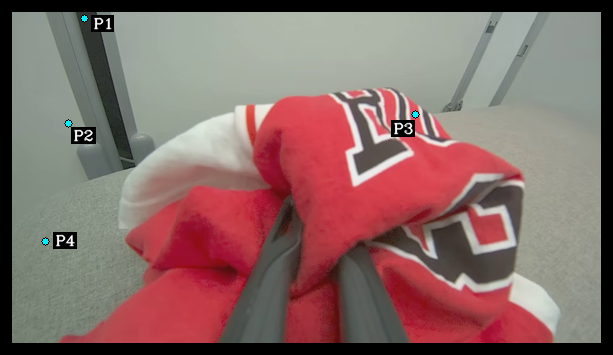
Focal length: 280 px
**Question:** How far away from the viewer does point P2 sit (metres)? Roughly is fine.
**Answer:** Around 0.44 meters

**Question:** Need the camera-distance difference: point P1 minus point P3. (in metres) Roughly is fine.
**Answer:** Around 0.26 meters

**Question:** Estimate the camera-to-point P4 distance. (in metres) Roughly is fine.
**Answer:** Around 0.20 meters

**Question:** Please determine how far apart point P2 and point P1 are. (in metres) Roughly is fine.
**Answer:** Around 0.16 meters

